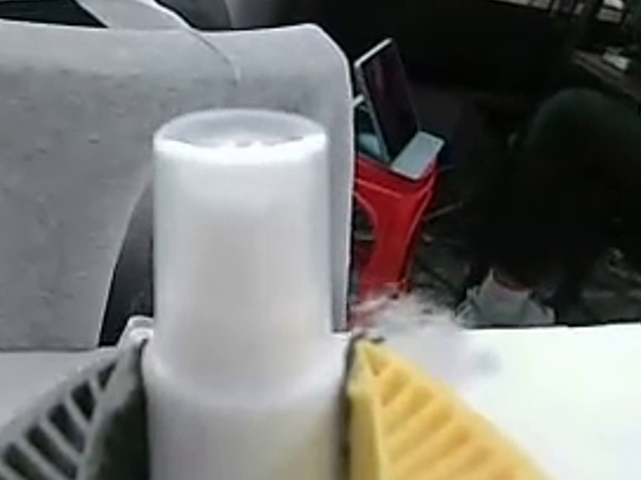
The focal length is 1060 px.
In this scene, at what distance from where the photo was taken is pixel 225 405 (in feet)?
0.37

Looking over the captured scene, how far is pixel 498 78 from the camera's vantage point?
2503mm

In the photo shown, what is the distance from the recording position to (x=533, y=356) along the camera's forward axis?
73.2 cm

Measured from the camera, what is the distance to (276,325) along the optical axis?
0.11 m

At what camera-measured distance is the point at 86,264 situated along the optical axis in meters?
0.56

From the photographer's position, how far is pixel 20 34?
496mm

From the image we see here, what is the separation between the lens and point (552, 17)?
2269mm

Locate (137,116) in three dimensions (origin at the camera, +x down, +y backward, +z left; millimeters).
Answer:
(-63, -535, 93)

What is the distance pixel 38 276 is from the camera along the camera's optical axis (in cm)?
55.2

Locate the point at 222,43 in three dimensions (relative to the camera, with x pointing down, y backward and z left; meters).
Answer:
(-0.107, -0.569, 0.053)

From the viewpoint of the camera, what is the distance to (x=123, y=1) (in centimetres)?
63.9
